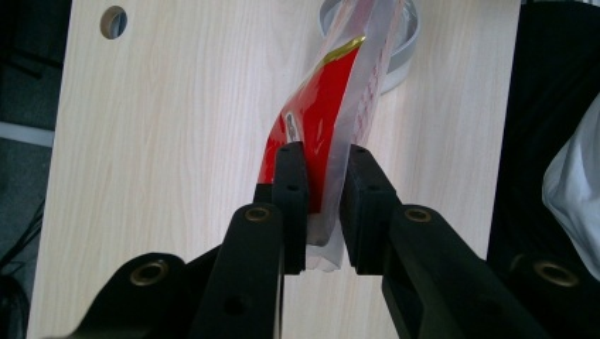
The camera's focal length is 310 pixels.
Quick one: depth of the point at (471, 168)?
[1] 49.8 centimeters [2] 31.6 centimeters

2

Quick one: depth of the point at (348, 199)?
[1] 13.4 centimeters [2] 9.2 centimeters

2

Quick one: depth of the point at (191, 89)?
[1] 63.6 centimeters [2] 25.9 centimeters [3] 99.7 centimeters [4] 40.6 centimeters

4

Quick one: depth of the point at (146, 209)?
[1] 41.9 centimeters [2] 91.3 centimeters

1

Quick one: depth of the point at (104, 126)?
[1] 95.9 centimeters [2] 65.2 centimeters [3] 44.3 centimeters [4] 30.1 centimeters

3

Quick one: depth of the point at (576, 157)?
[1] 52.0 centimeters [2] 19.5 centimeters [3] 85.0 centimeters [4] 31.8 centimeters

4

